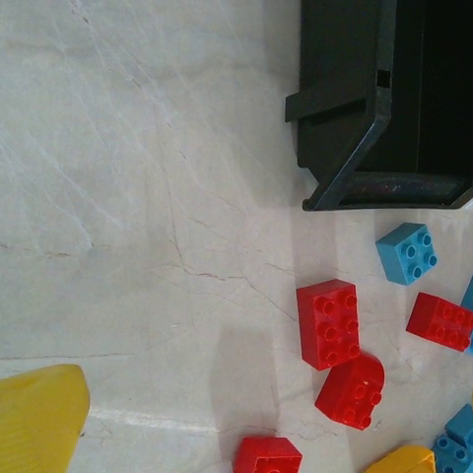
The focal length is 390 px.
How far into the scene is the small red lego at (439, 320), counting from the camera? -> The depth is 28 centimeters.
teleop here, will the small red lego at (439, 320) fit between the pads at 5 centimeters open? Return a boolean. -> true
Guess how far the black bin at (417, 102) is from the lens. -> Somewhere near 27 centimeters.
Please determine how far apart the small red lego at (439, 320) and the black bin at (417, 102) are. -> Around 16 centimeters, point to point.
